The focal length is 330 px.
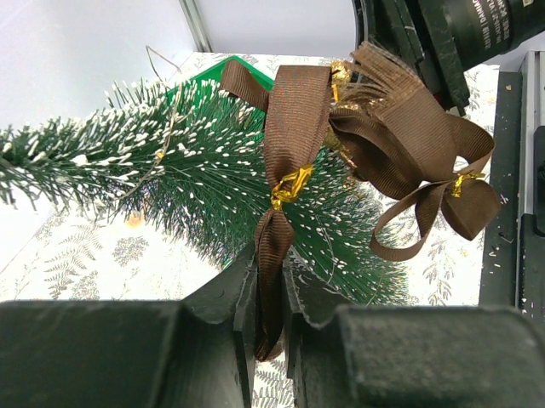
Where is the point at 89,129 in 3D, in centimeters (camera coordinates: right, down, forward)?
(-4.9, -2.1, 8.8)

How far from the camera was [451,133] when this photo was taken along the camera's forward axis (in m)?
0.130

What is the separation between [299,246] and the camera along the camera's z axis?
15.7cm

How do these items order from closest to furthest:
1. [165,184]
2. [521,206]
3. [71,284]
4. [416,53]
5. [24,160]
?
[24,160], [165,184], [416,53], [521,206], [71,284]

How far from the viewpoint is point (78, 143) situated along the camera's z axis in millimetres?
85

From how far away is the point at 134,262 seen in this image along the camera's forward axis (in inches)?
20.35

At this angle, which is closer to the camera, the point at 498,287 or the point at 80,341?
the point at 80,341

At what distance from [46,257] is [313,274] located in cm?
60.8

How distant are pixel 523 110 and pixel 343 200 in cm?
57.1

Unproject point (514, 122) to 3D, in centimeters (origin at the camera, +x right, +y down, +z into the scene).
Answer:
(40.1, -14.0, 54.5)

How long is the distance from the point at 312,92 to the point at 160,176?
58mm

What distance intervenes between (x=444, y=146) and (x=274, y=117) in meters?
0.069

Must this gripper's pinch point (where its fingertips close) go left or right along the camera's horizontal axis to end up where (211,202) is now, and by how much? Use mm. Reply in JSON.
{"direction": "left", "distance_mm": 21}

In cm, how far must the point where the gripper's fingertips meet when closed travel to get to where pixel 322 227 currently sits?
2.9

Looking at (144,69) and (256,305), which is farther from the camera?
(144,69)

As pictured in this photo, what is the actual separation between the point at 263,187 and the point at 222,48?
86.7cm

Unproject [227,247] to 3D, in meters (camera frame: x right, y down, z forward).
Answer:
(-0.020, 0.018, 0.146)

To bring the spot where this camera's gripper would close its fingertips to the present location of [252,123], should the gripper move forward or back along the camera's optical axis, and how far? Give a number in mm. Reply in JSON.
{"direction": "back", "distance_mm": 26}

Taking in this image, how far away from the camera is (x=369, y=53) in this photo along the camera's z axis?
0.127 m

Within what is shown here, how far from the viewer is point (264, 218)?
11.8cm

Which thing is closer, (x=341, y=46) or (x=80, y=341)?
(x=80, y=341)

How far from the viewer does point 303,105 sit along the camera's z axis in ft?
0.366

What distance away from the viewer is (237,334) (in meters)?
0.065

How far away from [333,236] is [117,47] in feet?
2.296

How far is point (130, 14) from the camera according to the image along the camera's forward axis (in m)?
0.679

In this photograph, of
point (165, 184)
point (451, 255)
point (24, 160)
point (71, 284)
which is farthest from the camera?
point (71, 284)

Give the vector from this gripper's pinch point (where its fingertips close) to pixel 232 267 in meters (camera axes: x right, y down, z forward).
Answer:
(-0.012, 0.001, -0.040)
